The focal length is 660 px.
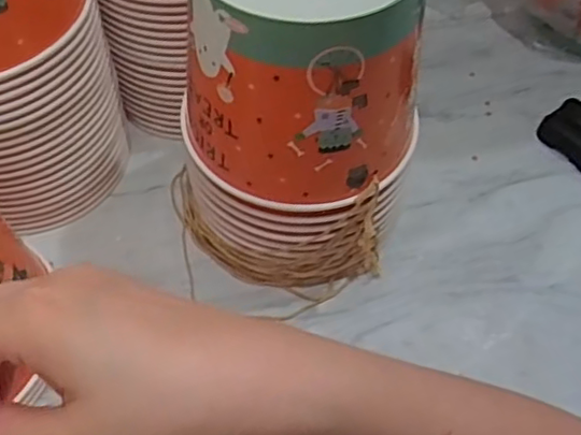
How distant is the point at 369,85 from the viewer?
35.5 cm

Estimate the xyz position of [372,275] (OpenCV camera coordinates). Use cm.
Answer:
(6.0, 4.2, 49.6)

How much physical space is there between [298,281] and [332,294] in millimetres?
27

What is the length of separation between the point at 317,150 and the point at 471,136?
0.794 feet

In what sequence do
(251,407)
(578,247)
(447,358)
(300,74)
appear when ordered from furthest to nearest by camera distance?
(578,247) → (447,358) → (300,74) → (251,407)

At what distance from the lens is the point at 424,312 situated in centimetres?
48.4

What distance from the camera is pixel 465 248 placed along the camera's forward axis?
516 mm

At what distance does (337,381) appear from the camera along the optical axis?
262 mm

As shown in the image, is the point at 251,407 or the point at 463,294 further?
the point at 463,294

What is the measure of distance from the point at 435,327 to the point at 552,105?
24.6 centimetres

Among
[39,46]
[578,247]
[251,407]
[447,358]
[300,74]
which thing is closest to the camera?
[251,407]

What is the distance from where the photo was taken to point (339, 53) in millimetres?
329

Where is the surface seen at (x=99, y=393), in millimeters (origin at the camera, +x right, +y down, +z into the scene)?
(-67, 62, 232)

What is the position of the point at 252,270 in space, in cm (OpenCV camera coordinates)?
(-2.9, 3.8, 48.7)

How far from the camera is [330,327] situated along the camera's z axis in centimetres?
48.3

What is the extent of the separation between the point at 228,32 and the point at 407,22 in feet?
0.310

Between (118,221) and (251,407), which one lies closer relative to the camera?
(251,407)

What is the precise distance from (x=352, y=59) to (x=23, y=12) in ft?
0.653

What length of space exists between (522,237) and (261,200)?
8.76 inches

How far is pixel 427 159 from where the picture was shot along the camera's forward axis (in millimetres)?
550

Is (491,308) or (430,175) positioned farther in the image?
(430,175)

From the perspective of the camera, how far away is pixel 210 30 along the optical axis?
1.121 feet

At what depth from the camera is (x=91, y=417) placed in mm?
232
